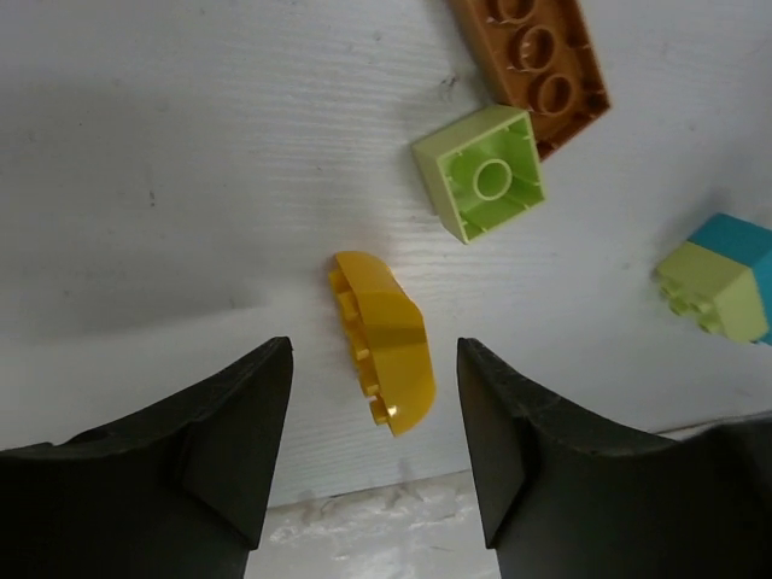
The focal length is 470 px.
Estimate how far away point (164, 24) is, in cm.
12.1
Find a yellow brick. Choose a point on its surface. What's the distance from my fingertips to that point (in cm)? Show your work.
Where the fingertips would meet: at (370, 347), depth ≈ 14.9 cm
Yellow brick: at (389, 350), depth ≈ 15.3 cm
Ahead = object depth - fingertip depth = 15.3 - 14.9 = 0.4 cm
Right of the fingertips ≈ 0.6 cm
Down from the fingertips ≈ 0.1 cm
Total distance = √(ahead² + right² + down²) = √(0.4² + 0.6² + 0.1²) = 0.7 cm
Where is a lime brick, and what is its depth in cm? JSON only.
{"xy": [480, 171], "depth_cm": 15.1}
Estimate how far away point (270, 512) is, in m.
0.21
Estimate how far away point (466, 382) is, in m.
0.13
